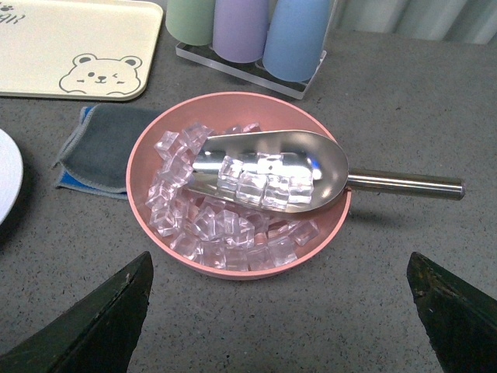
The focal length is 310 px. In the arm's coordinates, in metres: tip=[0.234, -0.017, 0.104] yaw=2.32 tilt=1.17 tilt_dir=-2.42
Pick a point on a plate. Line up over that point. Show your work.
Plate: at (11, 163)
Spot straight below the gripper: (241, 362)
Error right in the image: about -0.254 m
Error up in the image: about 0.176 m
Image right, in the arm's axes = (cos(yaw), sin(yaw)) = (cos(2.32), sin(2.32)) = (-0.681, 0.732)
Image up, in the arm's axes = (-sin(yaw), cos(yaw)) = (-0.732, -0.681)
Move = error right * image right + error up * image up = -0.254 * (-0.681, 0.732) + 0.176 * (-0.732, -0.681) = (0.044, -0.306) m
New position = tip + move = (0.234, -0.017) + (0.044, -0.306) = (0.278, -0.323) m
Length of the move = sqrt(0.044^2 + (-0.306)^2) = 0.309 m
Lined up to begin with (within 0.02 m)? 0.309 >= 0.02, so no
